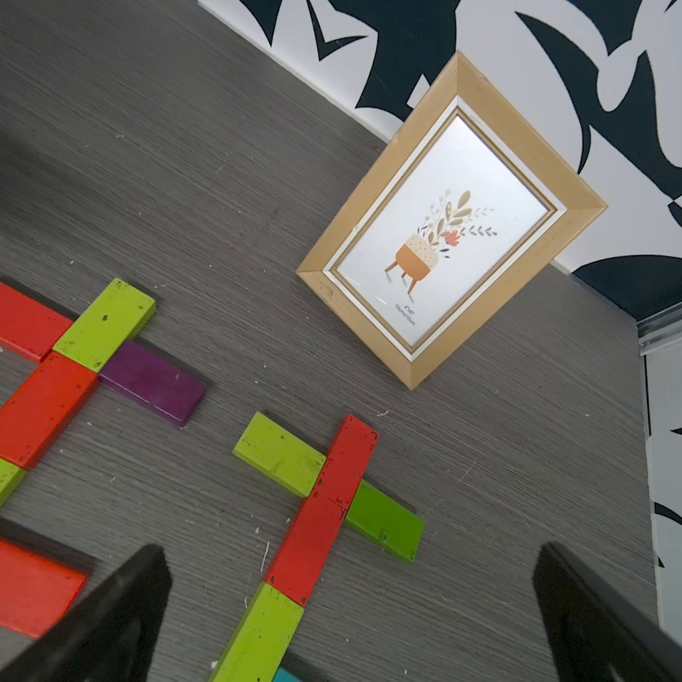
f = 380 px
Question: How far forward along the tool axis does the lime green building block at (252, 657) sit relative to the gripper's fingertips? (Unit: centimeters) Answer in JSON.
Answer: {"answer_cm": 6}

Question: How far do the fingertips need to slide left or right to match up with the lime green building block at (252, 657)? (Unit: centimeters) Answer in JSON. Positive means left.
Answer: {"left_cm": 6}

